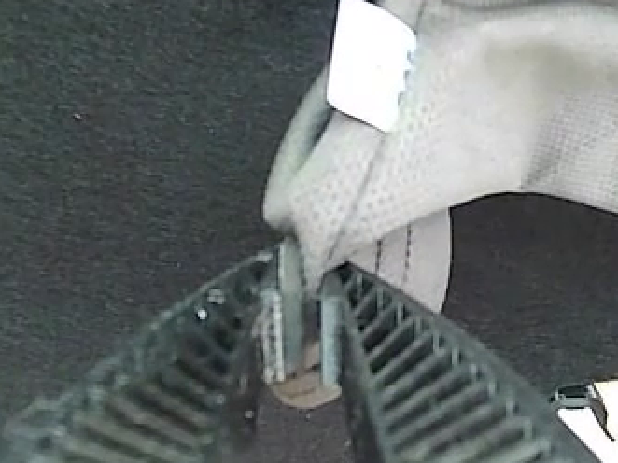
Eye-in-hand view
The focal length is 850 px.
what depth is pixel <340, 284> at
(in meters) Answer in JSON.

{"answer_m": 0.129}

Is the gap between the camera and pixel <512, 264> smaller than 0.1 metres? Answer in JSON.

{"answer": false}

Let me know the depth of pixel <114, 86>. (in meters) Answer in JSON.

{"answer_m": 0.212}

How far back is pixel <168, 47> relative to pixel <176, 419>, as seen by the camera? (in meters) Answer in JSON.

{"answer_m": 0.108}

Ranking pixel <230, 96> and pixel <394, 420> by distance from the camera, which comes out farther? Answer in JSON.

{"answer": "pixel <230, 96>"}

Distance between pixel <230, 96> and pixel <168, 47> please
(in meters) Answer in JSON.

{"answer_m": 0.019}

Work out how far pixel <340, 284> is from pixel <394, 420>. (in meters) Answer in JSON.

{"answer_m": 0.035}

